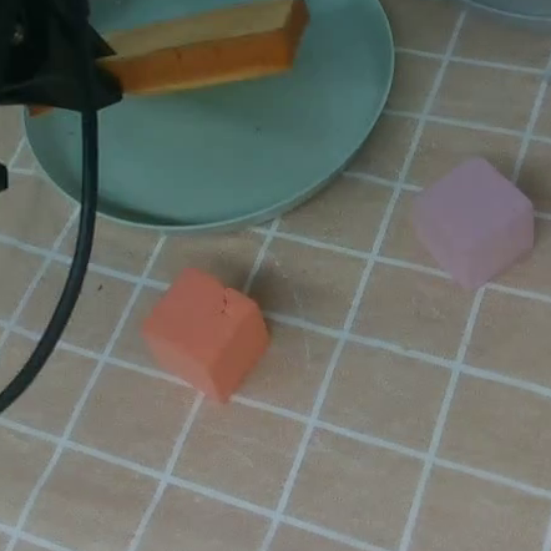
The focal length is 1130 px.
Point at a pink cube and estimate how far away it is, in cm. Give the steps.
Location: (473, 207)
Edges: (444, 177), (507, 266)
Apparent span = sqrt((507 - 444)^2 + (266 - 177)^2) = 109 px
Physical span ≈ 4.5 cm
Depth = focal length * physical span / apparent span = 1130 * 4.5 / 109 = 46.7 cm
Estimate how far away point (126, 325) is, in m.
0.497
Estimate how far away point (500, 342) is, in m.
0.457
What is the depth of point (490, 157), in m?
0.513
